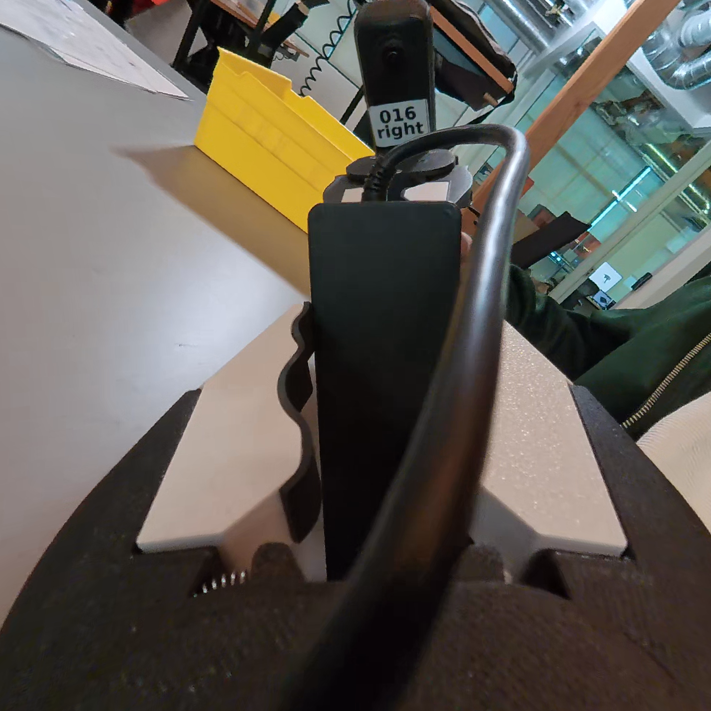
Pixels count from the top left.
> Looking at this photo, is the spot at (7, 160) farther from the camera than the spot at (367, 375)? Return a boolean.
true
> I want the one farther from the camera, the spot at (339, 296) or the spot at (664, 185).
the spot at (664, 185)
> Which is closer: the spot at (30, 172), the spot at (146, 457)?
the spot at (146, 457)
